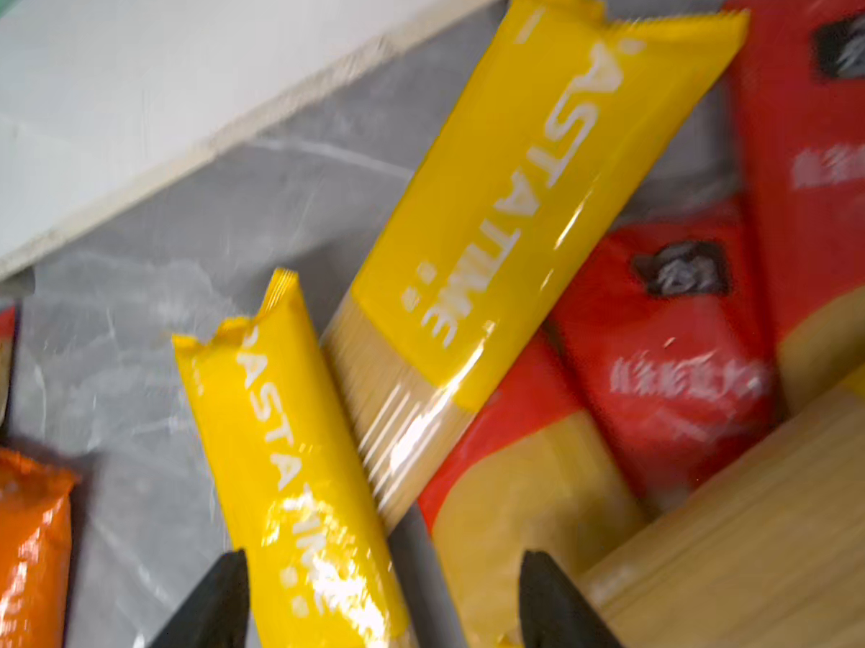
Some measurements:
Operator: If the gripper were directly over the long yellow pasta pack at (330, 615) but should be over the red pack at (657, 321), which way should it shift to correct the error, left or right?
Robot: right
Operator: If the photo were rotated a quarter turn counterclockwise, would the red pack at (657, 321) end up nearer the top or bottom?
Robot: top
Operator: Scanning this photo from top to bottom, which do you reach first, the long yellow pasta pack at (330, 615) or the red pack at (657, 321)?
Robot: the red pack
